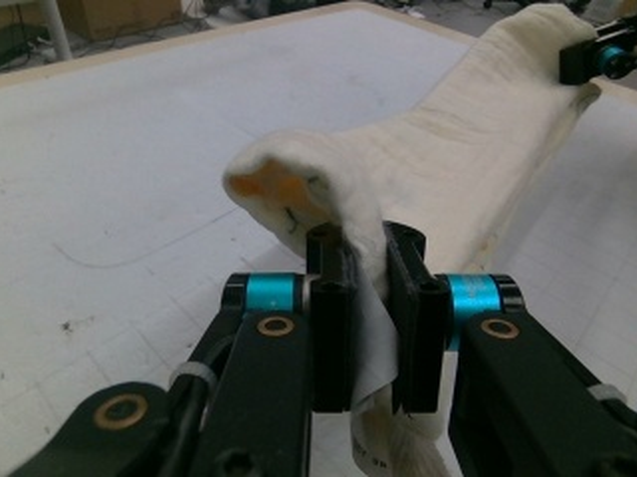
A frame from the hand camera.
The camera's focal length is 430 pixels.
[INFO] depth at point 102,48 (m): 2.00
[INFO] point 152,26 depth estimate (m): 2.23
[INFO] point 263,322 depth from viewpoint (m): 0.07
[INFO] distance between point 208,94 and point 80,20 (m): 2.17
